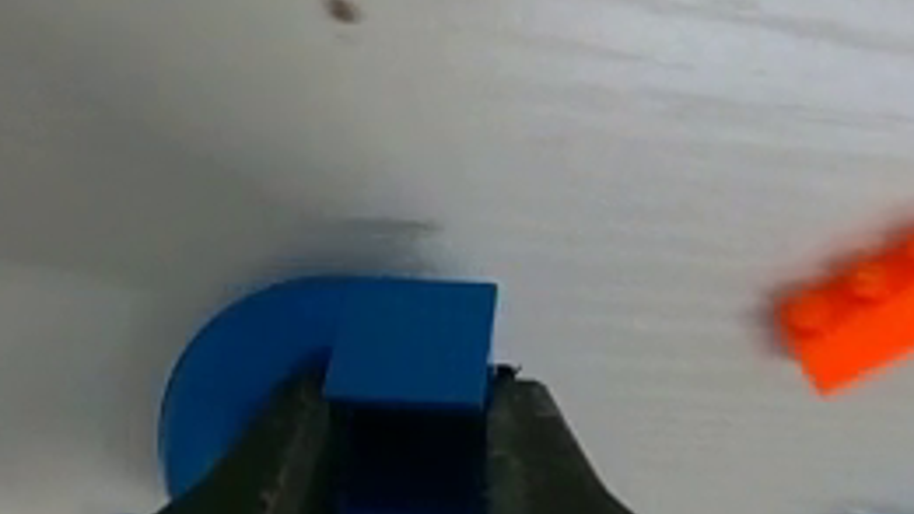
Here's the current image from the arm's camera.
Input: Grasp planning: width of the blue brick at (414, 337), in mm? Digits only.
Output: 15
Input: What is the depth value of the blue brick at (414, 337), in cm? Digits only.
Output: 14.2
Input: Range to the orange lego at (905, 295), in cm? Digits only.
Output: 16.2
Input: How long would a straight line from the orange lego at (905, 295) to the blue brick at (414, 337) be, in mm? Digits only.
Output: 60
